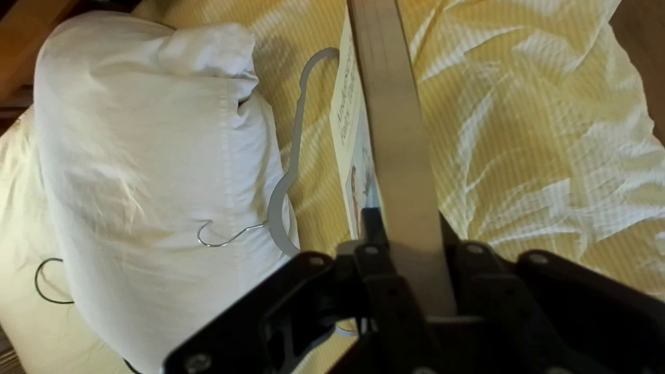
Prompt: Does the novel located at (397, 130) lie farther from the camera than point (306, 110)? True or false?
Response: false

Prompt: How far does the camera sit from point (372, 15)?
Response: about 154 millimeters

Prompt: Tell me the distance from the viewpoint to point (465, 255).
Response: about 126 millimeters

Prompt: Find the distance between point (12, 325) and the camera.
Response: about 1019 millimeters

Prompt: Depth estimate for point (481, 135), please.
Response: about 455 millimeters

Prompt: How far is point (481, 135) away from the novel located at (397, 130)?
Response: about 349 millimeters

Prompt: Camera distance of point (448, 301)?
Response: about 127 millimeters

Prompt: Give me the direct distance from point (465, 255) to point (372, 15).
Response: about 100 millimeters

